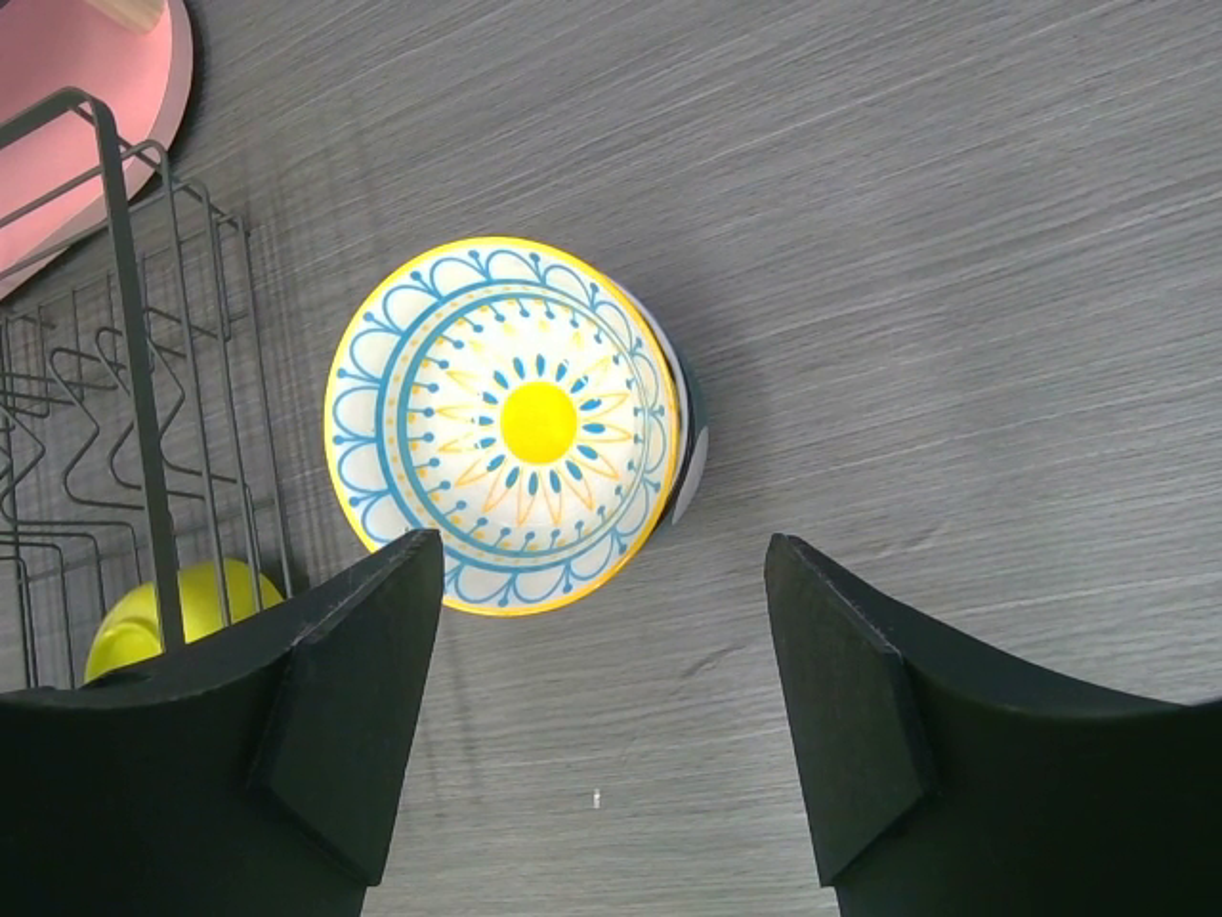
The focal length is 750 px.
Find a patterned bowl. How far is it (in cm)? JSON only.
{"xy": [503, 396], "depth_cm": 28.5}
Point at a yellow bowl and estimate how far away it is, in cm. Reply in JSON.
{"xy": [128, 639], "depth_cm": 35.2}
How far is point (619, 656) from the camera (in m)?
0.34
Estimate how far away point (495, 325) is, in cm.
27.5
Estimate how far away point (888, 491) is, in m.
0.31
